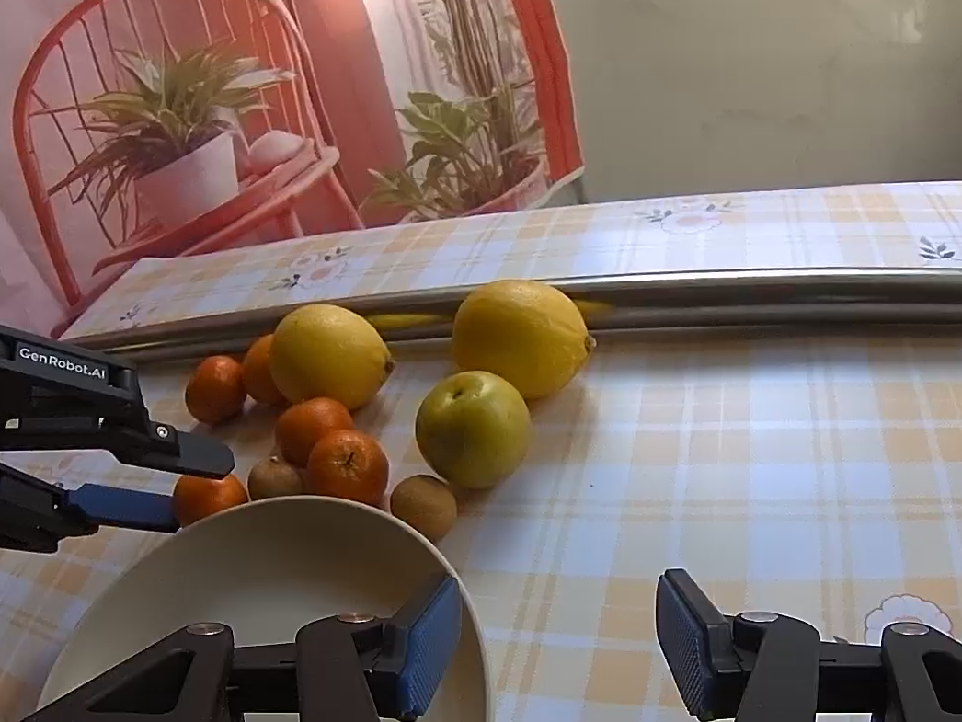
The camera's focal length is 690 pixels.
Is the cream plate @ (266, 568) more or less of a hazard to an arm working on the right side of the view than to one on the left? -> less
Would a person facing the camera need to reach to their right to get the cream plate @ (266, 568)? -> yes
